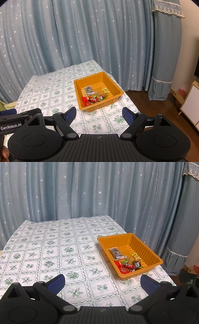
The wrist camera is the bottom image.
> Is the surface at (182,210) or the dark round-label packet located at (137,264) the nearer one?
The dark round-label packet located at (137,264)
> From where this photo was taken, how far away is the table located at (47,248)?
59 centimeters
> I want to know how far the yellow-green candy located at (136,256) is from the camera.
55 centimeters
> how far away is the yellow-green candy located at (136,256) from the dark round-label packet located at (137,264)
10 centimeters
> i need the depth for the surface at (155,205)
124 centimeters
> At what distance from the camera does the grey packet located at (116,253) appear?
55 centimeters
